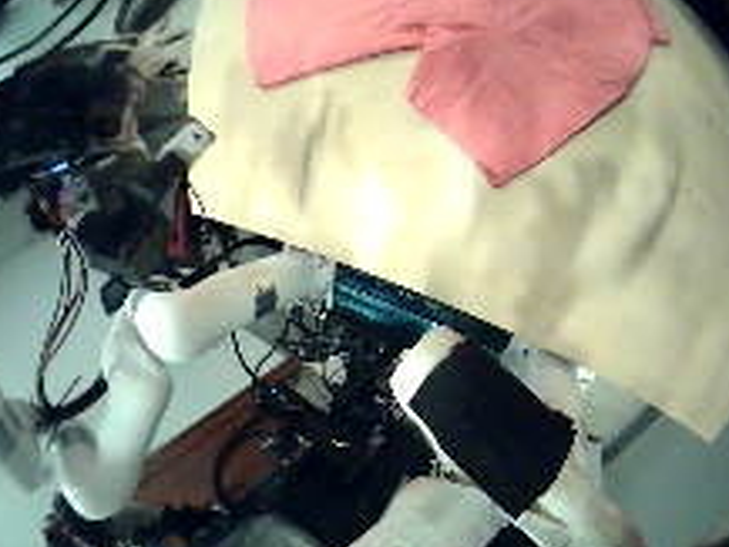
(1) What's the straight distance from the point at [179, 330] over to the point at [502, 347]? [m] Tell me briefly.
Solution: The point at [179, 330] and the point at [502, 347] are 0.457m apart.
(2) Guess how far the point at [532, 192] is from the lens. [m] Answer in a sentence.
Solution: Along the camera's viewing axis, the point at [532, 192] is 0.243m out.
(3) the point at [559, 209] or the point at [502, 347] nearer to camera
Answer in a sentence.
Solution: Between the point at [559, 209] and the point at [502, 347], the one that comes first in depth is the point at [559, 209].
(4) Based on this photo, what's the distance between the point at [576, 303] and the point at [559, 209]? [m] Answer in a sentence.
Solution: The Euclidean distance from the point at [576, 303] to the point at [559, 209] measures 0.106m.
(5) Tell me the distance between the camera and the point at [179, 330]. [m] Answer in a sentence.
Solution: Seen from the camera, the point at [179, 330] lies at a depth of 0.266m.
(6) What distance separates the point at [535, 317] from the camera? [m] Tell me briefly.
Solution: The point at [535, 317] sits 0.271m from the camera.
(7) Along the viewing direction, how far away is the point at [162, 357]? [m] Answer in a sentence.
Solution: In camera coordinates, the point at [162, 357] has a depth of 0.262m.
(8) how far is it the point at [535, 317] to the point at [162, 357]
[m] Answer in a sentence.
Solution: The point at [162, 357] lies at a distance from the point at [535, 317] of about 0.479m.
